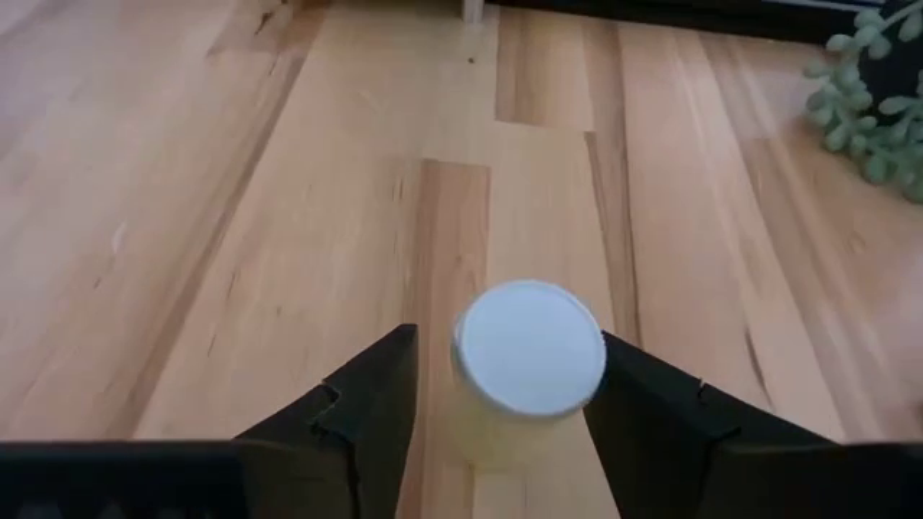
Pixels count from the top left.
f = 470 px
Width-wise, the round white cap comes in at 26 millimeters.
